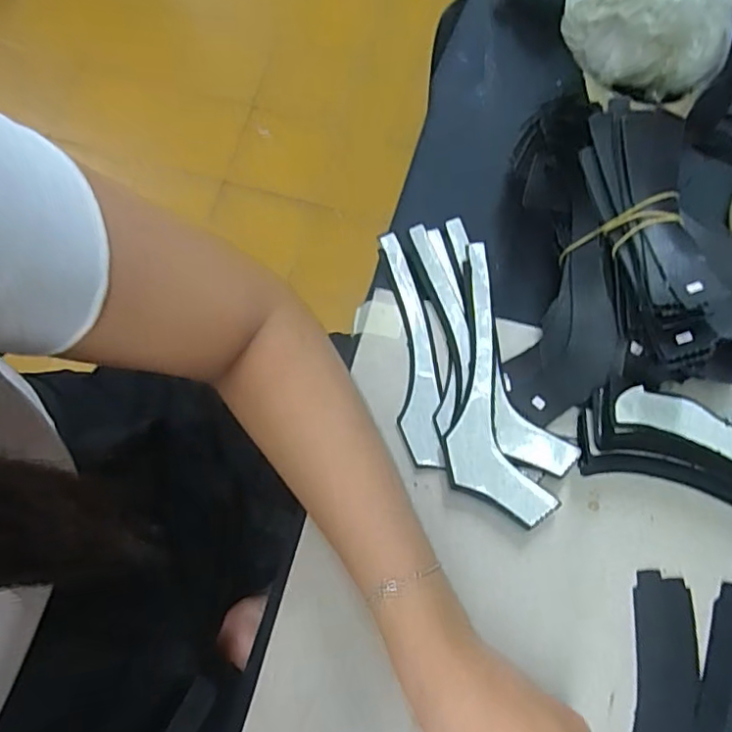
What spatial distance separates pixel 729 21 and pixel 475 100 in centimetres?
17.3

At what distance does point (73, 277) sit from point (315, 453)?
0.132 meters

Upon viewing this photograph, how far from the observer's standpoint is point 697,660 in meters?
0.311

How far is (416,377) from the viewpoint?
0.380 m

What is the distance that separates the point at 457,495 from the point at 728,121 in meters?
0.371

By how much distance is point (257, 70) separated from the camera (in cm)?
172.9

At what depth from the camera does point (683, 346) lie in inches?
12.12

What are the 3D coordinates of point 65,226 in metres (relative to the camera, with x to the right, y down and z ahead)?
(-0.102, -0.046, 0.217)

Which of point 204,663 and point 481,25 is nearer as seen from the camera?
point 204,663

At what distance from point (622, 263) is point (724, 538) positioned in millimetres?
182

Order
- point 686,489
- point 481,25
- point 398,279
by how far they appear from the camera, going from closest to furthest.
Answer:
1. point 686,489
2. point 398,279
3. point 481,25

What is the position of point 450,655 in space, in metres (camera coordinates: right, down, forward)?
(0.039, 0.134, 0.249)

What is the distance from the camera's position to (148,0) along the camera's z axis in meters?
1.662

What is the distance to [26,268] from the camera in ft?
0.678

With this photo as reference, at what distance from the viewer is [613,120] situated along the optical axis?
1.148ft

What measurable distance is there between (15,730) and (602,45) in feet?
1.991

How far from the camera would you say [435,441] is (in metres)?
0.362

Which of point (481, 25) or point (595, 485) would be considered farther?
point (481, 25)

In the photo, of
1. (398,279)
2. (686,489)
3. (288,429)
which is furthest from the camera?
(398,279)

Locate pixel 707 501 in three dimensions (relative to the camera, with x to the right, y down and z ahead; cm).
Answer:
(21.8, 8.6, 34.4)

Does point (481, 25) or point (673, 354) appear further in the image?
point (481, 25)

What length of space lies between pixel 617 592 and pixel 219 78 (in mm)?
1760

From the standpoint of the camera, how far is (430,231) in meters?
0.414
